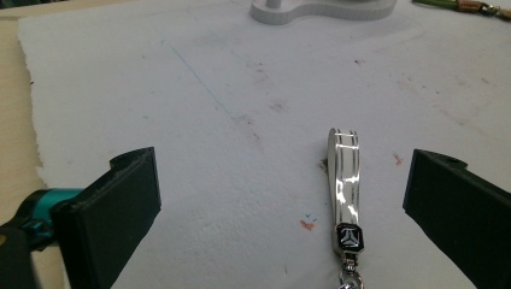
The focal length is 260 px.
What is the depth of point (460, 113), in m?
0.253
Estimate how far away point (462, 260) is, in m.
0.072
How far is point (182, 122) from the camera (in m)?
0.216
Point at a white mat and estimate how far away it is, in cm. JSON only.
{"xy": [181, 121], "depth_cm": 21.6}
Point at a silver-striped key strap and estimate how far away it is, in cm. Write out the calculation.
Pixel: (344, 175)
Edges: (332, 208), (358, 207)
Size in pixels = √((358 - 332)² + (208 - 207)²) = 26 px
Physical size ≈ 1.6 cm
Depth = focal length × physical size / size in pixels = 260 × 1.6 / 26 = 16.0 cm
